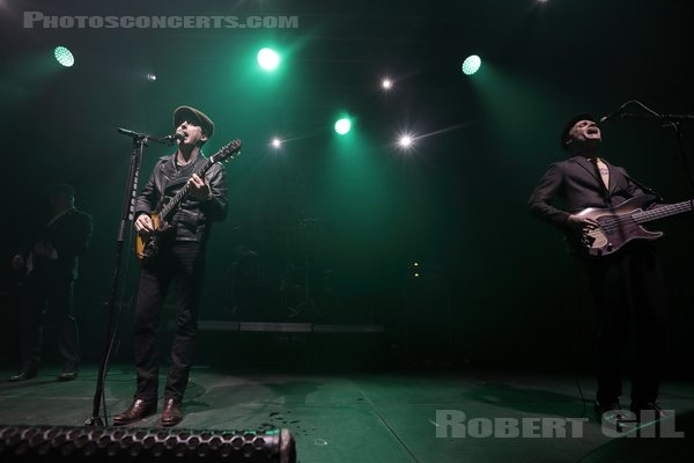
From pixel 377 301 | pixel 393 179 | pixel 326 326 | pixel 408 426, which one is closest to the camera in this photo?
pixel 408 426

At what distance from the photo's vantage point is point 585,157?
107 inches

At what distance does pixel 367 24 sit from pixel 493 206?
3862 mm

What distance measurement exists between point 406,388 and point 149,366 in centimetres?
240

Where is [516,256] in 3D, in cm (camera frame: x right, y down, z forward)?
(305, 45, 666)

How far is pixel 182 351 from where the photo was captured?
8.04 ft

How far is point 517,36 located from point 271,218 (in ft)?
16.8

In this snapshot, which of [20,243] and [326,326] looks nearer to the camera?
[326,326]

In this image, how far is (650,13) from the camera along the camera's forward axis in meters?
4.63

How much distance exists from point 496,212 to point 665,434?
19.1 ft

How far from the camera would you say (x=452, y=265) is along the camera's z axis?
6914mm

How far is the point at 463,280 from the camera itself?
678 cm

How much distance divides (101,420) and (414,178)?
6.47m

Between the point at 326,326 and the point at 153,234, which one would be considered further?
the point at 326,326

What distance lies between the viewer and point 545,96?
590 cm

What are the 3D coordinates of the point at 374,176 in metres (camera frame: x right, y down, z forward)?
(0.58, -1.18, 7.91)

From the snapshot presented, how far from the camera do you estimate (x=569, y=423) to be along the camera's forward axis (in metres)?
2.40

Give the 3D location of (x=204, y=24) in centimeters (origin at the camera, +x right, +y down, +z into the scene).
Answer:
(-192, -278, 497)

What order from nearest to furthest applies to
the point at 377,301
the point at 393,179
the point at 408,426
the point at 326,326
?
the point at 408,426 < the point at 326,326 < the point at 377,301 < the point at 393,179

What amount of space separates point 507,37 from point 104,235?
298 inches

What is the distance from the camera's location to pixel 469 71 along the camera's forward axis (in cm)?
601

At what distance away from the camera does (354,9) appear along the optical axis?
4.86m

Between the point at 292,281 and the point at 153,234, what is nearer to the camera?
the point at 153,234
